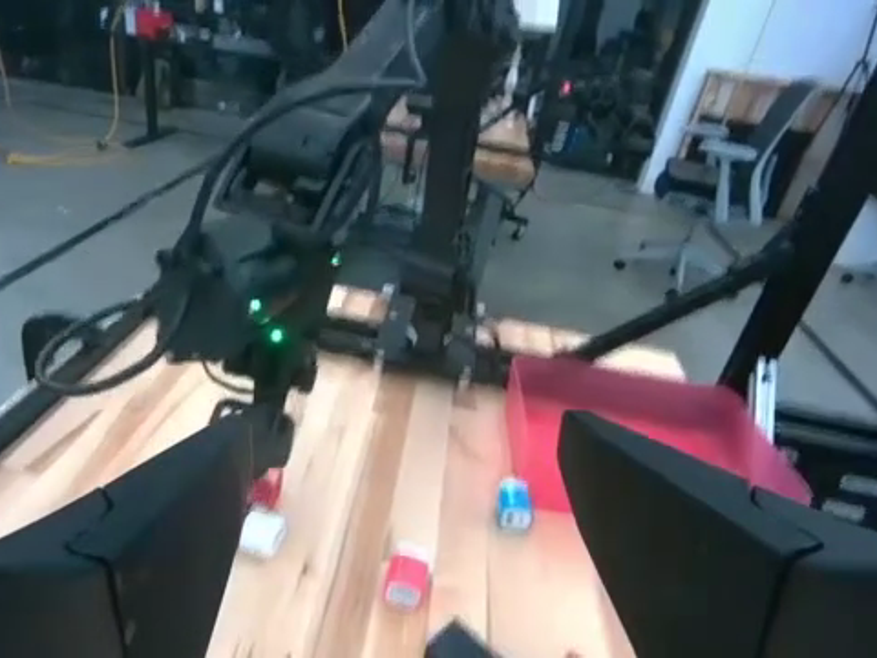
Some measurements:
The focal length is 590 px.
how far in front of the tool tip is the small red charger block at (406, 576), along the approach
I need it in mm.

264 millimetres along the approach axis.

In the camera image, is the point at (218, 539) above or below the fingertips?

The point at (218, 539) appears below the fingertips in the camera image.

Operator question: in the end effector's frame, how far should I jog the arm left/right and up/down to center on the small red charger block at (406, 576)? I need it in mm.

The gripper should go 24 millimetres to the right and 271 millimetres down.

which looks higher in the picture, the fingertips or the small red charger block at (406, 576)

The fingertips are higher in the picture.

